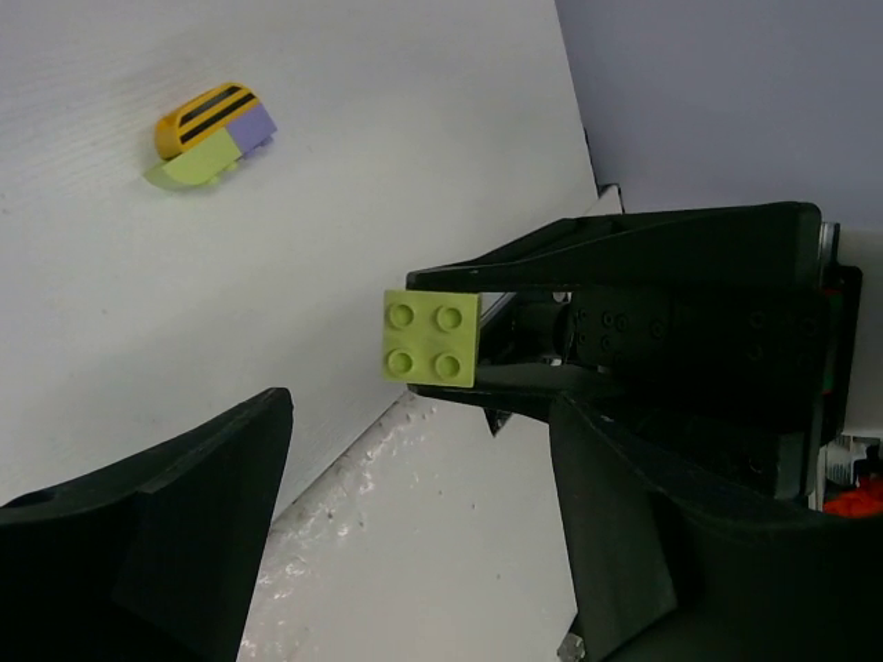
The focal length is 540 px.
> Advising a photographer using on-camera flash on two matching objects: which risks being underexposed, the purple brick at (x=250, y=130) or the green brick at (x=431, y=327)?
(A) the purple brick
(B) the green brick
(A) the purple brick
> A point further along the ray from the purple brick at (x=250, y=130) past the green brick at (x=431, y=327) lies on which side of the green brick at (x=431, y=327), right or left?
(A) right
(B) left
(A) right
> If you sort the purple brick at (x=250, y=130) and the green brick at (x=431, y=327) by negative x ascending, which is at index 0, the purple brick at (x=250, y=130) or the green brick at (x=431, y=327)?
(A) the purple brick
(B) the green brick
(B) the green brick
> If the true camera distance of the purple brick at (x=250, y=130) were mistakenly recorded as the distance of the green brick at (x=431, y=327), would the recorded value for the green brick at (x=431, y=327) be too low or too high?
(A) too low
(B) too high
(B) too high
